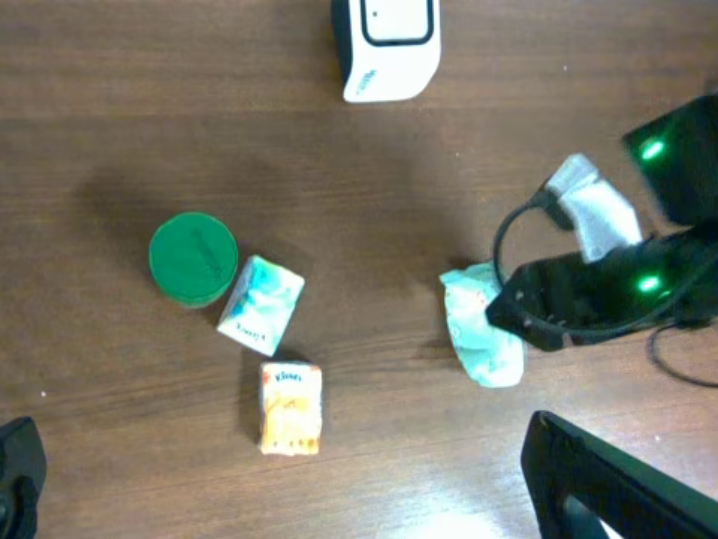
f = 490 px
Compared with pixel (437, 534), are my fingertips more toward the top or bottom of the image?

top

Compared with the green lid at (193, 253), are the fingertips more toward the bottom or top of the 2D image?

bottom

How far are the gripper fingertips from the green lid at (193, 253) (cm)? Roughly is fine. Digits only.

28

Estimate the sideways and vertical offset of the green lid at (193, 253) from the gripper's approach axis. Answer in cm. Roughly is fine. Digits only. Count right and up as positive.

(-7, -8)

